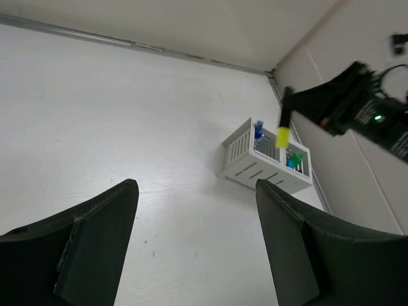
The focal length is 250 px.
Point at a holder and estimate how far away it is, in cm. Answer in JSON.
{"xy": [266, 159], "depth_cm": 53.4}
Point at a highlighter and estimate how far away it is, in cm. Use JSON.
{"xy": [282, 138], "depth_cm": 40.5}
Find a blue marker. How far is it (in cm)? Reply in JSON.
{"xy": [259, 131], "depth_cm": 56.4}
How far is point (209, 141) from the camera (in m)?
0.65
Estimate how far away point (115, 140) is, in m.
0.52
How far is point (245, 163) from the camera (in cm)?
54.9
